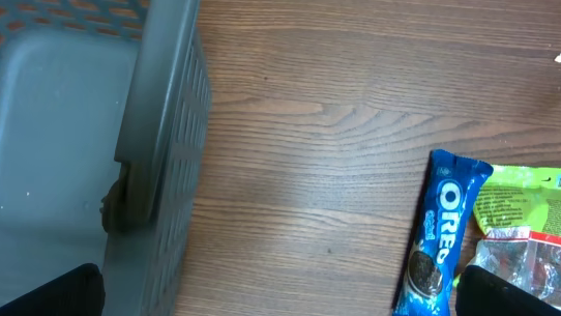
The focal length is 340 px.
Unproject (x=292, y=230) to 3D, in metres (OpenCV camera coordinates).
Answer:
(0.014, 0.084, 0.387)

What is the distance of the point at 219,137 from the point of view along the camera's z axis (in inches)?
15.25

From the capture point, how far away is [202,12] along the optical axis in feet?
1.290

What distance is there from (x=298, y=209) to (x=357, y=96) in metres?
0.149

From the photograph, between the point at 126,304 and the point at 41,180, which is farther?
the point at 41,180

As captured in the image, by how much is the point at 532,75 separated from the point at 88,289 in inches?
19.58

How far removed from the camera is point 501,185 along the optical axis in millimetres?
379

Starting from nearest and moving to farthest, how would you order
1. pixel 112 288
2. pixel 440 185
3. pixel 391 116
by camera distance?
pixel 112 288 < pixel 440 185 < pixel 391 116

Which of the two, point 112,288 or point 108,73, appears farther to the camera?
point 108,73

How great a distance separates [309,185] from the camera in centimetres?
39.0

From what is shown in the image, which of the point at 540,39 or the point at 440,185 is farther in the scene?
the point at 540,39

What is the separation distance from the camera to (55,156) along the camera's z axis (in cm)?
37.6

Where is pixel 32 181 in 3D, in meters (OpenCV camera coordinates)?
(-0.281, 0.027, 0.373)

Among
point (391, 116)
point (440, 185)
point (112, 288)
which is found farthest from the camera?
point (391, 116)

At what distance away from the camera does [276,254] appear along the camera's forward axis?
0.385 metres

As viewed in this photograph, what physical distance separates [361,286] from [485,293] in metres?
0.337

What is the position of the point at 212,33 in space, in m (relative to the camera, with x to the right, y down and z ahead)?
(-0.079, -0.145, 0.393)

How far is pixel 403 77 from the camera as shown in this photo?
0.401m

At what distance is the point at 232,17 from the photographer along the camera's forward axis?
395 mm

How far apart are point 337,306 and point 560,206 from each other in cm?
27.0

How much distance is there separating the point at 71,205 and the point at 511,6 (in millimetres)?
570

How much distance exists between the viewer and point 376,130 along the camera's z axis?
1.300ft

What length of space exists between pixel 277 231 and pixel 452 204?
193 mm
